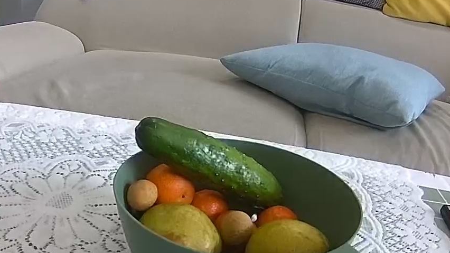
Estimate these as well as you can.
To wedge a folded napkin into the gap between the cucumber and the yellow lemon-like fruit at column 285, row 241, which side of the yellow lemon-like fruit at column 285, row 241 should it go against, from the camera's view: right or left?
left
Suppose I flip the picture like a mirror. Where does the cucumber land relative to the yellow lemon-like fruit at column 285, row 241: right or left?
right
